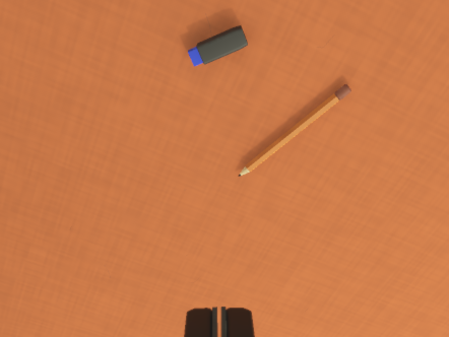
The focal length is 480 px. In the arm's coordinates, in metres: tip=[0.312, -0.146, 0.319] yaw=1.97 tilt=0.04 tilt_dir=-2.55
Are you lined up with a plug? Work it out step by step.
Plug: pixel (218, 46)
Going straight down, the gripper lands at: (219, 57)
Error right in the picture ≈ -0.001 m
Error up in the picture ≈ 0.008 m
Picture right, in the arm's axes = (cos(yaw), sin(yaw)) = (cos(1.97), sin(1.97)) = (-0.389, 0.921)
Picture up, in the arm's axes = (-sin(yaw), cos(yaw)) = (-0.921, -0.389)
Move = error right × picture right + error up × picture up = -0.001 × (-0.389, 0.921) + 0.008 × (-0.921, -0.389) = (-0.007, -0.004) m
New position = tip + move = (0.312, -0.146) + (-0.007, -0.004) = (0.305, -0.150) m
Distance to move = √((-0.007)² + (-0.004)²) = 0.008 m
Lined up (within 0.02 m)? 0.008 < 0.02, so yes
